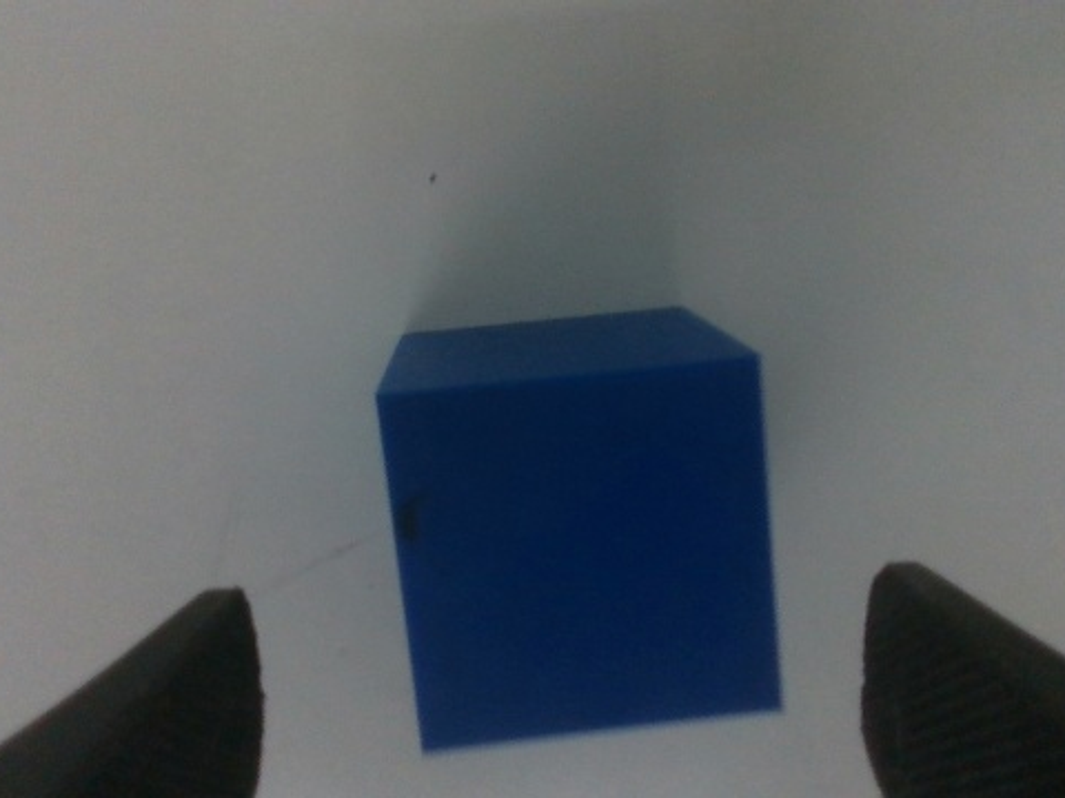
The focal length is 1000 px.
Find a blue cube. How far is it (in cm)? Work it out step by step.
Location: (582, 522)
Edges: (395, 546), (768, 502)
Span in the image = sqrt((768 - 395)**2 + (546 - 502)**2) = 376 px
Physical span ~ 5.0 cm
Depth = focal length * physical span / span in the image = 1000 * 5.0 / 376 = 13.3 cm
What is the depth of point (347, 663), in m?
0.189
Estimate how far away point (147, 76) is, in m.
0.166
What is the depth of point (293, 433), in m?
0.178
